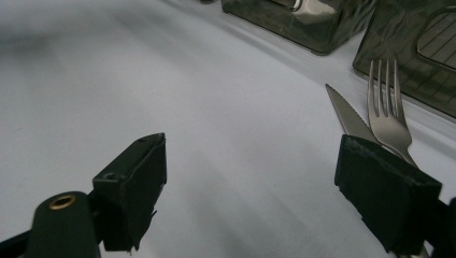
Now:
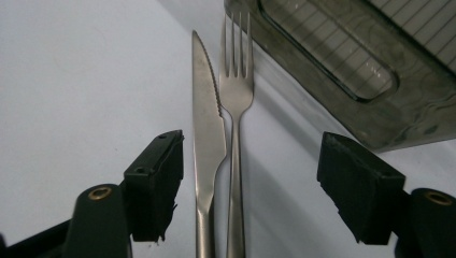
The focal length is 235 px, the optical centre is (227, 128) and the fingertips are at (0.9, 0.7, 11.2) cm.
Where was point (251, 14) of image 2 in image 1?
[398, 64]
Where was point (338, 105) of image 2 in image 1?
out of view
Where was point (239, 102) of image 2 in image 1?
[399, 138]
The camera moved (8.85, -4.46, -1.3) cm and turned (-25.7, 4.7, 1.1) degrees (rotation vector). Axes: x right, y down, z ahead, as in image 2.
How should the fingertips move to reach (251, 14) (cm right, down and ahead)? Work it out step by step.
In image 1: (398, 64)
Lens distortion: small
With the camera's turn undone = (398, 64) rotated by (25.7, -4.7, -1.1) degrees = (408, -70)
Shift in x = 408 - 251 = 157 px
Pixels from centre = 408 - 227 = 181 px
Depth = (focal length × move right - pixels from centre × move ahead) / shift = (235 × 8.85 - 181 × (-1.3)) / 157 = (2079.75 - (-235.3)) / 157 = 2315.05 / 157 = 14.7 cm
Right of the camera = (x - centre x) × depth / focal length = (251 - 227) × 14.7 / 235 = 1.5 cm
Down from the camera = (y - centre y) × depth / focal length = (14 - 128) × 14.7 / 235 = -7.1 cm
Offset = (right, down, depth) - fingertips = (1.5, -7.1, 14.7) - (0.9, 0.7, 11.2) = (0.6, -7.8, 3.5) cm
Would closing now pinch that exact spot? no
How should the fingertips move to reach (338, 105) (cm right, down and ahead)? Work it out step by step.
In image 1: out of view, so can't triangulate
Estimated depth ≈ 14.1 cm
Right of the camera = (x - centre x) × depth / focal length = (338 - 227) × 14.1 / 235 = 6.7 cm
Down from the camera = (y - centre y) × depth / focal length = (105 - 128) × 14.1 / 235 = -1.4 cm
Offset = (right, down, depth) - fingertips = (6.7, -1.4, 14.1) - (0.9, 0.7, 11.2) = (5.8, -2.1, 2.9) cm
Would closing now pinch that exact spot? no
